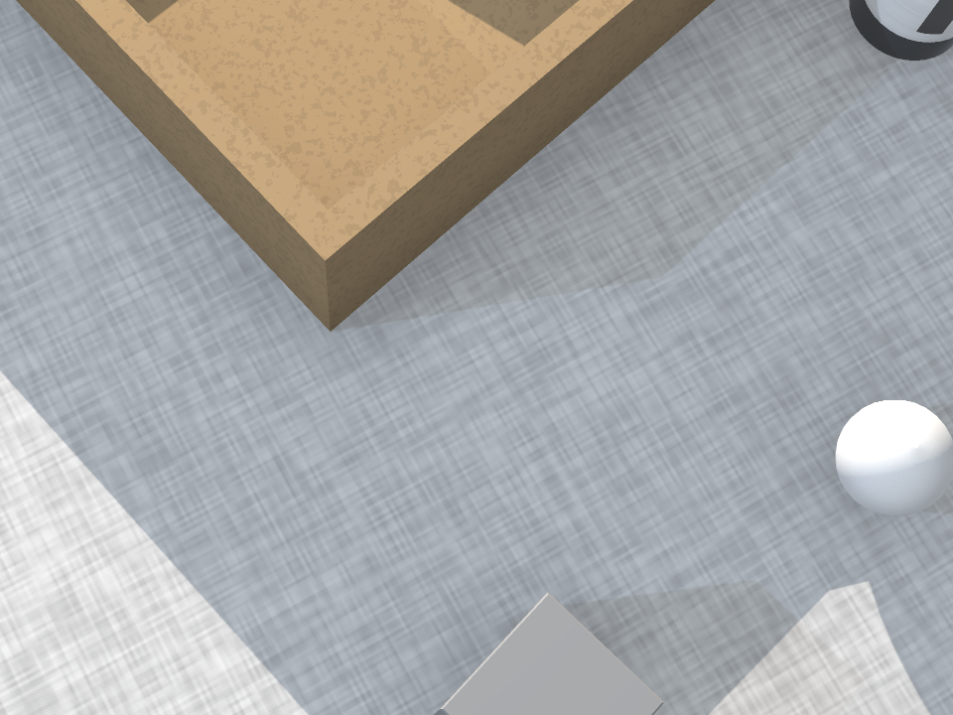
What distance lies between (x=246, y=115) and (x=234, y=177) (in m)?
0.079

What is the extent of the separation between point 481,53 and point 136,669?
25.5 centimetres

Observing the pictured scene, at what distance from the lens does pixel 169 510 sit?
1.655ft

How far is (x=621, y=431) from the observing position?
1.718 feet

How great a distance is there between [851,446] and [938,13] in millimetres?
165

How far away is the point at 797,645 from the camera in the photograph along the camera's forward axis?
0.507 metres

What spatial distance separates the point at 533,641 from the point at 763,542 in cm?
10.7

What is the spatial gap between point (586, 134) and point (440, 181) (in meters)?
0.094

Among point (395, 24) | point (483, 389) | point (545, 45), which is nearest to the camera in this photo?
point (545, 45)

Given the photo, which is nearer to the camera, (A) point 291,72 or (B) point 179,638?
(B) point 179,638

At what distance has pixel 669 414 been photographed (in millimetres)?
527

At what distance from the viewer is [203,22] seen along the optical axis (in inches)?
21.74

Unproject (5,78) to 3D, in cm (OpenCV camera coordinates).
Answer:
(-17.3, -10.2, 54.3)

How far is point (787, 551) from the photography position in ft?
1.693

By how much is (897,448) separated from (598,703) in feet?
0.435

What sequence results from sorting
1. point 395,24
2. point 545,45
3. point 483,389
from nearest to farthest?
point 545,45
point 483,389
point 395,24

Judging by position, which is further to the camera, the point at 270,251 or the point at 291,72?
the point at 291,72

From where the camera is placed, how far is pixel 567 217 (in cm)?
54.4

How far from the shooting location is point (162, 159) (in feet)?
1.769

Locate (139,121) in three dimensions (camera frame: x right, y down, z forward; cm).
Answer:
(-12.1, -8.4, 53.0)

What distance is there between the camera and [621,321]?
53.5cm

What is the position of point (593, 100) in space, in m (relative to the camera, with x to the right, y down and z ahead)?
(0.044, -0.096, 0.552)
